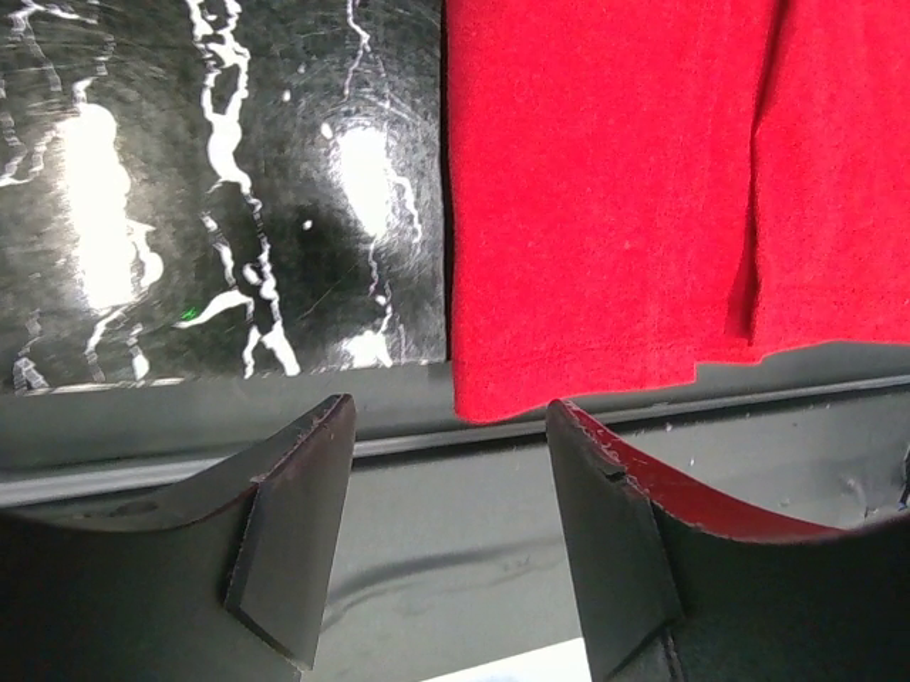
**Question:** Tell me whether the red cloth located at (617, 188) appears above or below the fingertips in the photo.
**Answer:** In the photo, the red cloth located at (617, 188) is above the fingertips.

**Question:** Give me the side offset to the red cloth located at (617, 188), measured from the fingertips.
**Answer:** It's 6.3 cm to the right.

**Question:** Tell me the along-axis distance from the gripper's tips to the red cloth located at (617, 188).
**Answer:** Looks like 10.1 cm.

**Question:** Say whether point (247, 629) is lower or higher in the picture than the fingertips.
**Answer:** In the picture, point (247, 629) appears lower than the fingertips.

